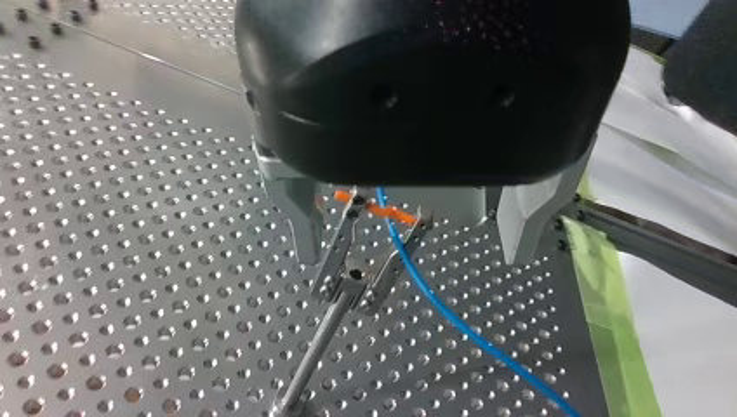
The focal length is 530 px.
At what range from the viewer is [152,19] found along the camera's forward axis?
1.731 feet

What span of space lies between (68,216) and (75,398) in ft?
0.414

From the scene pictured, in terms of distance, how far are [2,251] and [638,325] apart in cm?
48.1

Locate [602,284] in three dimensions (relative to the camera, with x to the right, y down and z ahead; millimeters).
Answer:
(209, 54, 486)

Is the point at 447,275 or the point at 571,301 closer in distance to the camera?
the point at 447,275

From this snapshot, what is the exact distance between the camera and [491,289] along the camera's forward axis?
43.1 cm

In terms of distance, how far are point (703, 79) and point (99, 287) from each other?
101.7 centimetres

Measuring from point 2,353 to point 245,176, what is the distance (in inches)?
8.03

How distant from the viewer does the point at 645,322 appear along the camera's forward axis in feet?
1.551

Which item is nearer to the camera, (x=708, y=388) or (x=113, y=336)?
(x=113, y=336)

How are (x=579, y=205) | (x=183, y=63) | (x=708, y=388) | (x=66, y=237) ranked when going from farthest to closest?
(x=579, y=205), (x=183, y=63), (x=708, y=388), (x=66, y=237)

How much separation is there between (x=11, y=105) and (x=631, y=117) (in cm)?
80.2

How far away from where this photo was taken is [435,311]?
39.3 cm

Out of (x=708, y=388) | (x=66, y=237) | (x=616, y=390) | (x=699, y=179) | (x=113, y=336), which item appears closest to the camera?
(x=113, y=336)

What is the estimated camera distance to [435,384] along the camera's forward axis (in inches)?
13.76

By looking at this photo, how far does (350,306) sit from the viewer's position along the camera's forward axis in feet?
0.772

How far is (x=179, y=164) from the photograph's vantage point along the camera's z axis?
1.331 feet

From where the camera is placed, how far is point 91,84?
1.421 feet

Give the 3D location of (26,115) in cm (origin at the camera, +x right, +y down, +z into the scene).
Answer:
(-25.3, -8.0, 38.5)

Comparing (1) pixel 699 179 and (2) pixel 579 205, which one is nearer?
(2) pixel 579 205

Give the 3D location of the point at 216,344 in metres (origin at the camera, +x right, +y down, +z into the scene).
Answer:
(-0.094, 0.071, 0.315)

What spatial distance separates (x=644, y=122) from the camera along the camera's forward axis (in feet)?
2.720

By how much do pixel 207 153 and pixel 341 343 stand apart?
193 millimetres
